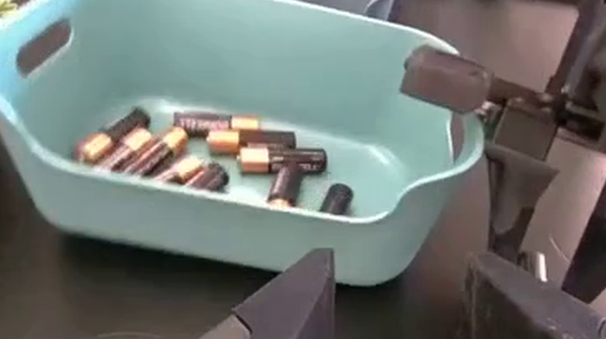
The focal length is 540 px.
fingertip plane to the teal tray at column 186, row 43: 9.9 inches.
the dark battery at column 262, row 161 L-R distance from jaws: Left by 2.6 inches.
left-right and up-down from the gripper's centerline to the teal tray at column 186, row 43: Left by 4.6 inches and up by 1.0 inches.
the copper-topped battery at column 96, row 144 side relative to gripper (left/right): Left.
remaining stroke from the jaw tips to the copper-topped battery at column 96, row 144: 8.0 inches.
